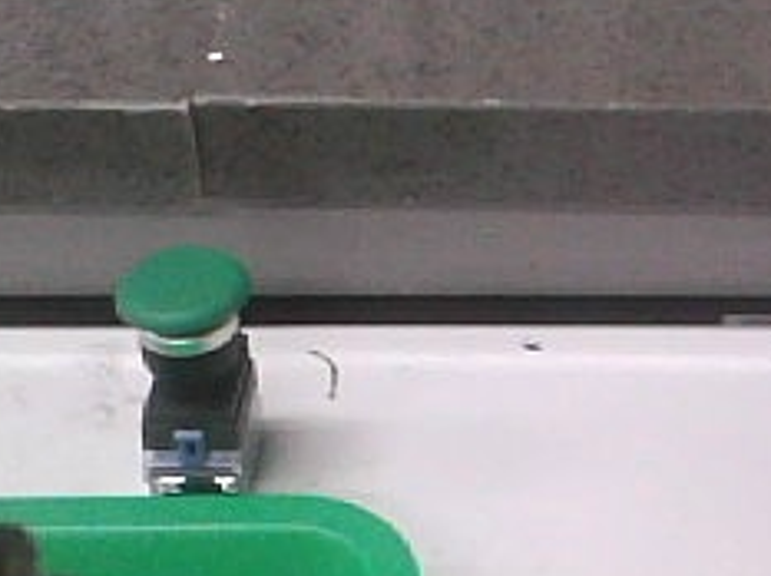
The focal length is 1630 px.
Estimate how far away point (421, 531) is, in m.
0.49
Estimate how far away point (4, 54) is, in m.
0.54
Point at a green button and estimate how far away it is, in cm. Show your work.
Location: (190, 289)
Endpoints: (117, 291), (249, 291)
Apparent span = 249 - 117 = 132 px
Real span ≈ 3.7 cm
Distance = focal length * real span / apparent span = 1630 * 3.7 / 132 = 45.7 cm
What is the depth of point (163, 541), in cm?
45.1
